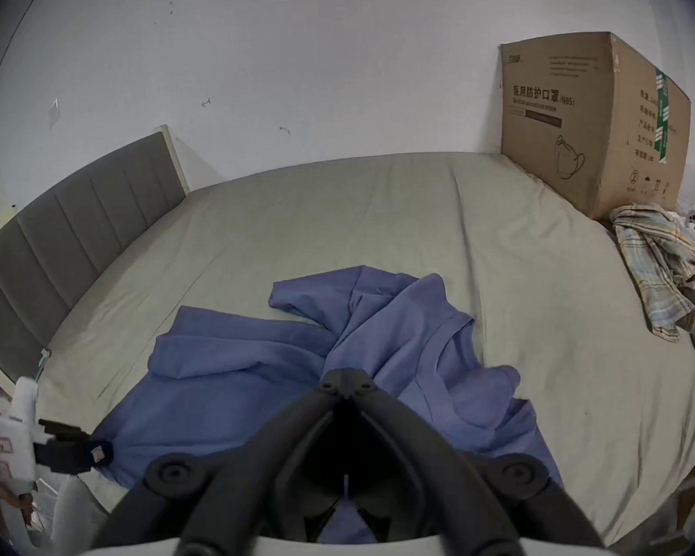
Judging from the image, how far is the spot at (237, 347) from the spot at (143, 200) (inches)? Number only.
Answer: 36.4
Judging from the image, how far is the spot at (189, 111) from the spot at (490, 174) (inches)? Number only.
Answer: 49.0
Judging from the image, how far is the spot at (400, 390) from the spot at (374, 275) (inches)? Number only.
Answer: 7.3
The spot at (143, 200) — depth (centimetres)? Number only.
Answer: 75.8
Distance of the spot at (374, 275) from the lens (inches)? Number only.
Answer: 14.2
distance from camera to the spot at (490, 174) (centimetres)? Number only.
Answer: 65.4
